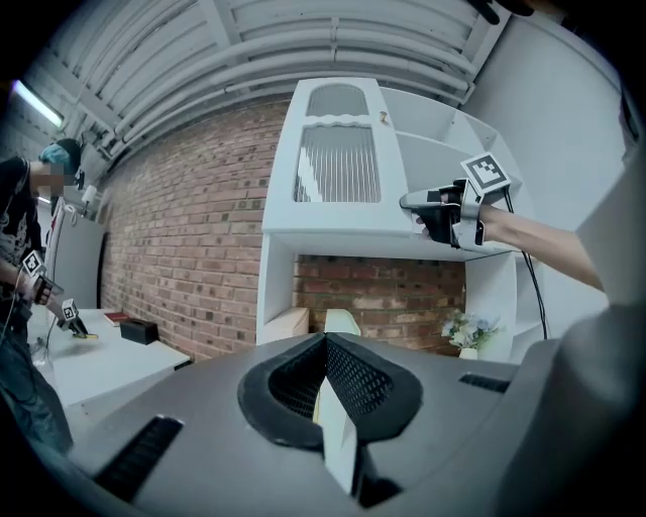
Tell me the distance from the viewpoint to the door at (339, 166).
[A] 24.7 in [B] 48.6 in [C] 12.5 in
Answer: C
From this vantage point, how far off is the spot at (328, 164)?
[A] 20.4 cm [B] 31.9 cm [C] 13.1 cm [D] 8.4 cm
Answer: B
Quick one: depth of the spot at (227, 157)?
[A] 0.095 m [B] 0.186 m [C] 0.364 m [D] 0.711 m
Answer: D
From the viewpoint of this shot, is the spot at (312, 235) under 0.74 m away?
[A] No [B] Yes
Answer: B
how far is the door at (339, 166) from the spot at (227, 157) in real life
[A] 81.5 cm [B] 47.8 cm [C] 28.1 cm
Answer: A
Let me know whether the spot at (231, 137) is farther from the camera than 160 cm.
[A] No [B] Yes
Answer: A
